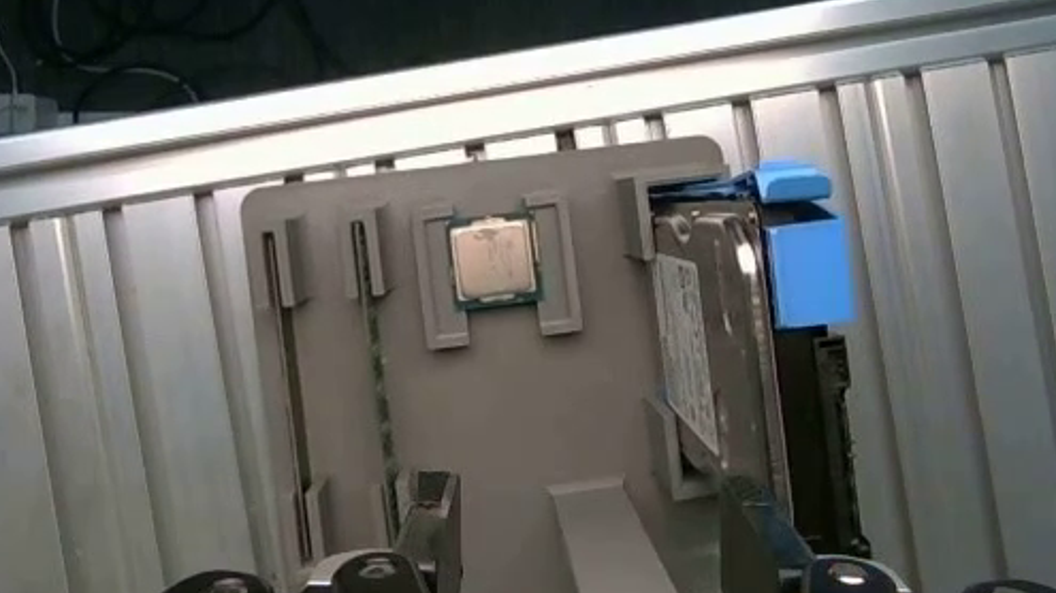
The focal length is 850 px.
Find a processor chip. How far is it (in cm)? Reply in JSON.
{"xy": [493, 261], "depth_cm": 34.8}
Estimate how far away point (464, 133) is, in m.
0.369
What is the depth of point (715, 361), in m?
0.257
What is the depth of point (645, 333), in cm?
35.9
